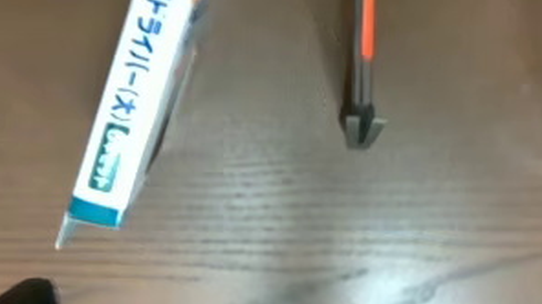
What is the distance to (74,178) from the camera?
0.324 meters

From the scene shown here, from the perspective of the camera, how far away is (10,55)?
0.998 ft

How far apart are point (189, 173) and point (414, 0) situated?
147 millimetres

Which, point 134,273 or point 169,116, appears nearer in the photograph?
point 169,116

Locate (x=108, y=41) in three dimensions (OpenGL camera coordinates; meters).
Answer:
(-0.079, 0.055, -0.300)

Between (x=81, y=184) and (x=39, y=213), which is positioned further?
(x=39, y=213)

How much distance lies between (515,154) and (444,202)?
4.7cm

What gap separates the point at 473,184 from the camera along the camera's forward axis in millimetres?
318

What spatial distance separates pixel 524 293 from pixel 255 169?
0.173 metres

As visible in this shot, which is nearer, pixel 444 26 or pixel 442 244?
pixel 444 26

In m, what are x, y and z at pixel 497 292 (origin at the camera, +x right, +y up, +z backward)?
(0.131, -0.081, -0.339)

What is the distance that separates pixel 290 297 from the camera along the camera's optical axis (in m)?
0.343

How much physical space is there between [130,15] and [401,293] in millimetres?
217

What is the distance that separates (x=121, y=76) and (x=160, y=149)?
0.299 ft

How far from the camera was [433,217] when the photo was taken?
32.5 centimetres

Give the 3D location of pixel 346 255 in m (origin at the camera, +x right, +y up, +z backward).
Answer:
(0.043, -0.057, -0.334)

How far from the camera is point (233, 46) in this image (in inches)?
11.80

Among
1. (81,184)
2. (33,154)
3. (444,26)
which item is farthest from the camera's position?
(33,154)

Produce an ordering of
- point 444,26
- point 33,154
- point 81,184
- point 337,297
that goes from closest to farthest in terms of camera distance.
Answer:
point 81,184
point 444,26
point 33,154
point 337,297

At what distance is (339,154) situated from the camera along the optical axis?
12.45 inches

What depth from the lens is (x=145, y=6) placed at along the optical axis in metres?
0.217

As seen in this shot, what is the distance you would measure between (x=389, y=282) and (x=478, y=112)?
0.356 ft

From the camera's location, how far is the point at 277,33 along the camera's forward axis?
297mm
